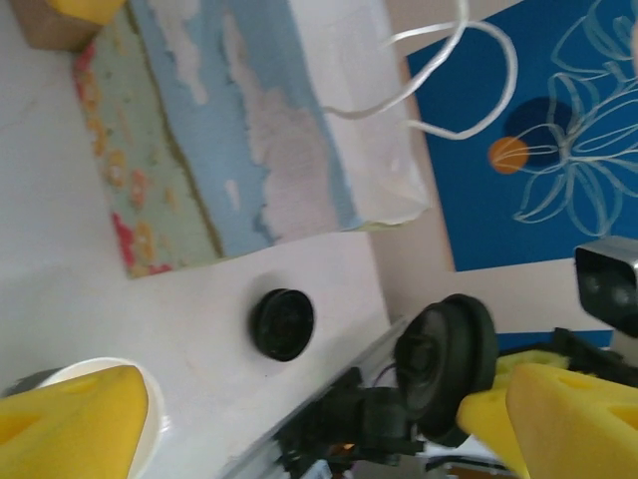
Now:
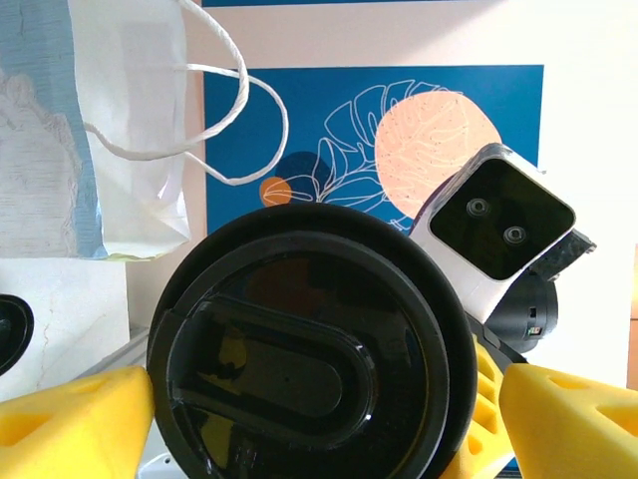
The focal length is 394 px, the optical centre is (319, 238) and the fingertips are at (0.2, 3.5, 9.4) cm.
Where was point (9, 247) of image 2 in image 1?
[289, 233]
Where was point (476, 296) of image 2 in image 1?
out of view
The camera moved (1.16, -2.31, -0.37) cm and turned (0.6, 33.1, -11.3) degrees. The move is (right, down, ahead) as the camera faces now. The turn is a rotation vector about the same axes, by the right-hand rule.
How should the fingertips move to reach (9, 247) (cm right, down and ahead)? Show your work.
In image 1: (289, 233)
Lens distortion: small
With the camera's turn undone = (289, 233) rotated by (-0.6, -33.1, 11.3) degrees = (21, 202)
Disparity in y = 202 − 247 = -45 px
Pixels from centre = 202 − 238 = -36 px
Depth = (focal length × move down − pixels from centre × move ahead) / disparity = (394 × (-2.31) − (-36) × (-0.37)) / (-45) = (-910.14 − 13.32) / (-45) = -923.46 / (-45) = 20.5 cm
Right of the camera ≈ -16.4 cm
Down from the camera ≈ 0.5 cm
Offset = (right, down, depth) − fingertips = (-16.4, 0.5, 20.5) − (0.2, 3.5, 9.4) = (-16.6, -3.0, 11.1) cm
Between the fingers? no
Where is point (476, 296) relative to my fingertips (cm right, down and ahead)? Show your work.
In image 1: out of view, so can't triangulate
Depth ≈ 17.1 cm
Right of the camera = (x − centre x) × depth / focal length = (476 − 319) × 17.1 / 394 = 6.8 cm
Down from the camera = (y − centre y) × depth / focal length = (296 − 238) × 17.1 / 394 = 2.5 cm
Offset = (right, down, depth) − fingertips = (6.8, 2.5, 17.1) − (0.2, 3.5, 9.4) = (6.6, -1.0, 7.7) cm
Between the fingers? no
